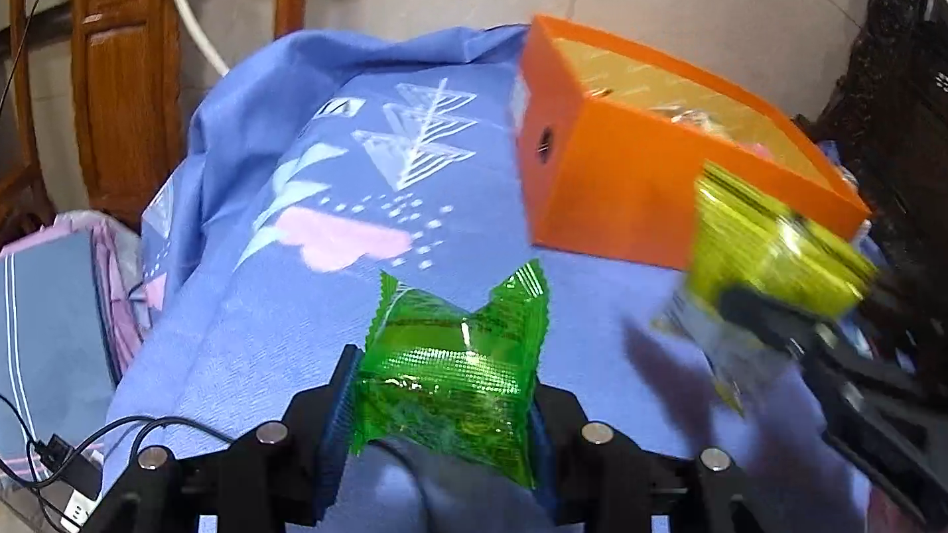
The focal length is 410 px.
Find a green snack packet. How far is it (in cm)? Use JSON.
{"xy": [444, 376], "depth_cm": 9.0}
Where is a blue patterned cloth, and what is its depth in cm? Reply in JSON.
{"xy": [341, 158], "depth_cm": 32.1}
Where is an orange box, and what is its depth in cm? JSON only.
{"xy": [610, 173], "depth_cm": 22.6}
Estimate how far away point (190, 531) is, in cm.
5.7
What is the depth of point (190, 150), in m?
0.359
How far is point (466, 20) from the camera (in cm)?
47.7
